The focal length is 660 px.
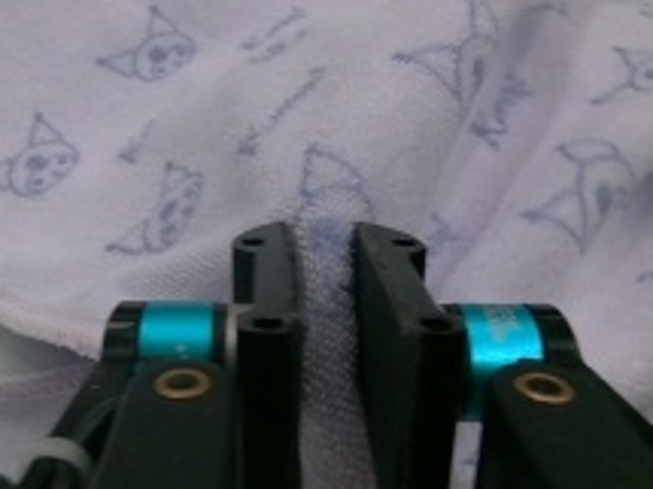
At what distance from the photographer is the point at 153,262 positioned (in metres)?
0.149

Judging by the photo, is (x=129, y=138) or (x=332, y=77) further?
(x=129, y=138)

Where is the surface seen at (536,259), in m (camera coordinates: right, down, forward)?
(0.049, 0.004, 0.162)

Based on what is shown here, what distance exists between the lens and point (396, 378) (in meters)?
0.086

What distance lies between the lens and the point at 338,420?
108 mm

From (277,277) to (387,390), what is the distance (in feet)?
0.070

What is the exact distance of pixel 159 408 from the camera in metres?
0.066

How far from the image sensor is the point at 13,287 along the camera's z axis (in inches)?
6.23

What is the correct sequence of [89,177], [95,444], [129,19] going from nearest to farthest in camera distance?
[95,444], [89,177], [129,19]

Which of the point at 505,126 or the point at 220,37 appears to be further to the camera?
the point at 220,37

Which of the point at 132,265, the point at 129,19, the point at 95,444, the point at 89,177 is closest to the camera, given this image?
the point at 95,444

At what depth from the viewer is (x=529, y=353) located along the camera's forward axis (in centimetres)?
8.4

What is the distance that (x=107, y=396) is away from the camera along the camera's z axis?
0.073 meters

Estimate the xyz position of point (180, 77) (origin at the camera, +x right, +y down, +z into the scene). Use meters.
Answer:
(-0.046, -0.053, 0.203)

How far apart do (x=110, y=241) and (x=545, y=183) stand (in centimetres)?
11.3

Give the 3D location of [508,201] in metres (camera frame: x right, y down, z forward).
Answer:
(0.046, -0.011, 0.176)

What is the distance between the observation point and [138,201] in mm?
173

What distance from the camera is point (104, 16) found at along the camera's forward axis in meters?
0.209

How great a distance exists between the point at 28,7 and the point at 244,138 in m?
0.101

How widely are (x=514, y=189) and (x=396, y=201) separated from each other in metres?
0.047

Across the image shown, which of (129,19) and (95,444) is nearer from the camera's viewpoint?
(95,444)

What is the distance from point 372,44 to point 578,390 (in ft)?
0.388

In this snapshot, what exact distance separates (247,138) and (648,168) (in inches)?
3.99
